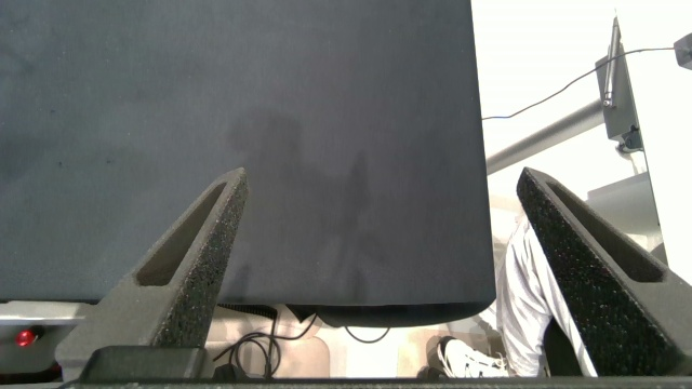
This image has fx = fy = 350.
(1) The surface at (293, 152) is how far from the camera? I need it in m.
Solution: 0.332 m
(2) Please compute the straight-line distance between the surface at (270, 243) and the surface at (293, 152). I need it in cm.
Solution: 8.8 cm
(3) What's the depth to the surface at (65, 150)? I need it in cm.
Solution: 27.6 cm
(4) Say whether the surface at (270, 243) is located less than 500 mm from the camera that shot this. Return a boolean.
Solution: true
